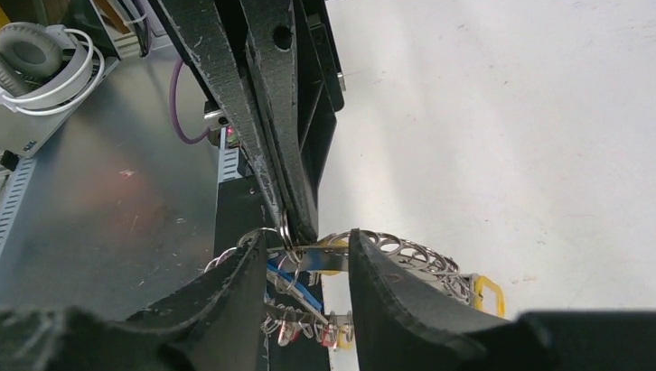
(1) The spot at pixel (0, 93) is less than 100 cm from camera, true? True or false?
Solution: True
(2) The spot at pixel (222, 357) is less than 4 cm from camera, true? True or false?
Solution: False
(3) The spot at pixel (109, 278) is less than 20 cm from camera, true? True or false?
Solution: False
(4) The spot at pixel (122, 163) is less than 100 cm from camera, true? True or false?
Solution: True
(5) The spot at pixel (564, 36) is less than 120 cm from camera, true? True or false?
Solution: True
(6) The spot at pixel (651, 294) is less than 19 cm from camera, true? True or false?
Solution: False
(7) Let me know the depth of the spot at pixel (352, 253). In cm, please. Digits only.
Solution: 13.0
